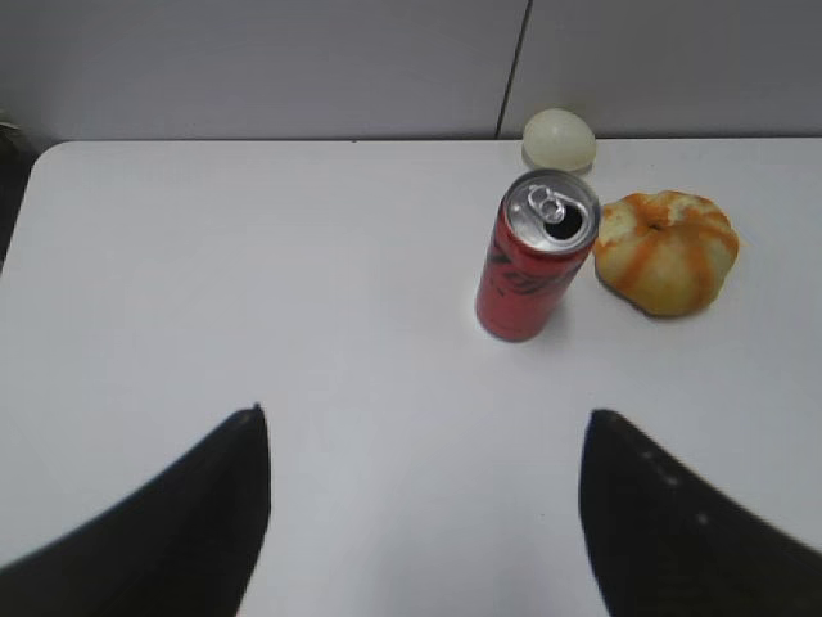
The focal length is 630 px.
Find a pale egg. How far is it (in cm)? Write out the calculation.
Pixel: (558, 140)
Edges: (523, 139), (594, 139)
Size in the image = 594 - 523 = 71 px
Real size ~ 5.5 cm
Distance from the camera = focal length * real size / size in the image = 630 * 5.5 / 71 = 48.8 cm
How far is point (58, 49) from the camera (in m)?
0.45
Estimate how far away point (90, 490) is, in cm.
41.2
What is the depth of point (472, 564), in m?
0.40
